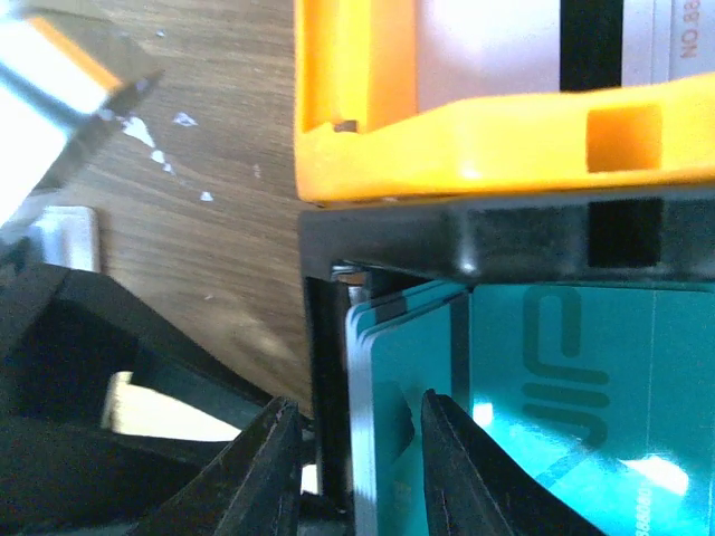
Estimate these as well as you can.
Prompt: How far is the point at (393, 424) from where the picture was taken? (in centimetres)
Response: I'd estimate 8.5 cm.

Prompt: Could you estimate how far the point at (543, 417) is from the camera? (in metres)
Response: Estimated at 0.109 m.

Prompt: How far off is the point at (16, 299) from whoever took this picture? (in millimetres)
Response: It's about 92 mm away.

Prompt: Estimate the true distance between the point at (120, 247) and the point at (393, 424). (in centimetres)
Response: That's roughly 12.6 cm.

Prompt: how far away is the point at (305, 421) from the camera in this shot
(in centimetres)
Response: About 12.3 cm.

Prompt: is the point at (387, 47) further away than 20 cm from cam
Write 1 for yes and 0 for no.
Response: 0

